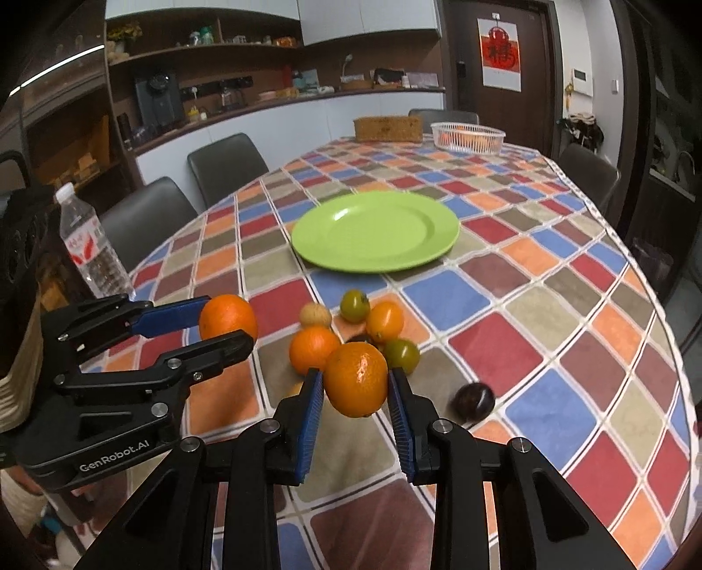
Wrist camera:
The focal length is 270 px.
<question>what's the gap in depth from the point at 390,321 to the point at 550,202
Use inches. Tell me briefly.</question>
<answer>Around 8.2 inches deeper.</answer>
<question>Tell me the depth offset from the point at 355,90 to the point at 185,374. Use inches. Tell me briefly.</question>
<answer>Close to -59.0 inches.</answer>
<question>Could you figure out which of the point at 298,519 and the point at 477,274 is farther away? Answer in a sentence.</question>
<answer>The point at 477,274 is deeper.</answer>
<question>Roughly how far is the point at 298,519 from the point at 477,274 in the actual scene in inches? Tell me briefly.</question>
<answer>approx 11.0 inches</answer>
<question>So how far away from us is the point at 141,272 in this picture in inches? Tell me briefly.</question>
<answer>Somewhere near 15.4 inches.</answer>
